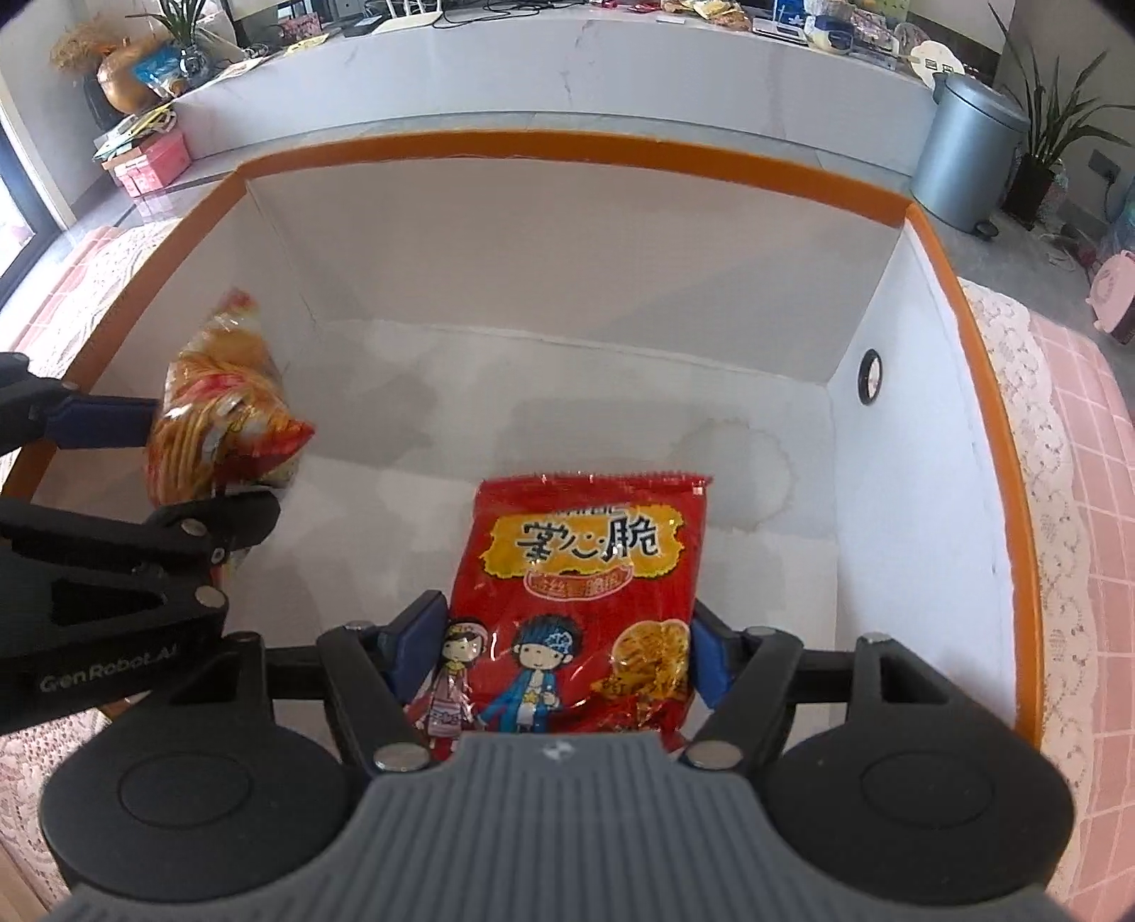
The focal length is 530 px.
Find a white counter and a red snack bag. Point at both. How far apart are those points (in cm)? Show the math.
White counter: pixel (567, 64), depth ≈ 110.6 cm
Red snack bag: pixel (588, 589), depth ≈ 12.5 cm
Offset in the image plane ≈ 113.8 cm
Depth offset = 110.6 − 12.5 = 98.1 cm
Straight-line distance = √(offset in the image plane² + depth offset²) = √(113.8² + 98.1²) = 150.2 cm
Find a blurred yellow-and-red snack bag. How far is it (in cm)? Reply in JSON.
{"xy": [219, 419], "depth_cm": 13.3}
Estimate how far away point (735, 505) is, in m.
0.22
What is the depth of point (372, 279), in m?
0.24
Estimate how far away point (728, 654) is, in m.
0.10
